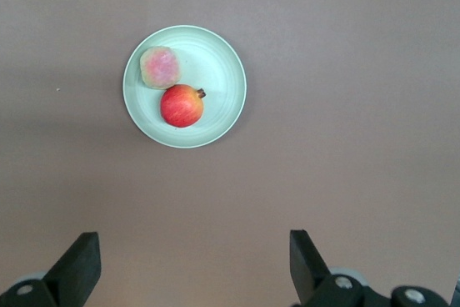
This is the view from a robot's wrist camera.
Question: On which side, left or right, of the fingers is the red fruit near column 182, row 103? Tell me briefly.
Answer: Easy: left.

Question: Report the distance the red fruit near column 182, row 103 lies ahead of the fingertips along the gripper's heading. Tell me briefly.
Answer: About 16.0 inches.

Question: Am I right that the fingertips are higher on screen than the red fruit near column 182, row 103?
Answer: No.

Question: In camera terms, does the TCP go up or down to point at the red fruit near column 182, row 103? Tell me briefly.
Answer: Head up to aim at the red fruit near column 182, row 103.

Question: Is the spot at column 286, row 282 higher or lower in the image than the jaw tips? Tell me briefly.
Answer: The spot at column 286, row 282 is lower in the image.

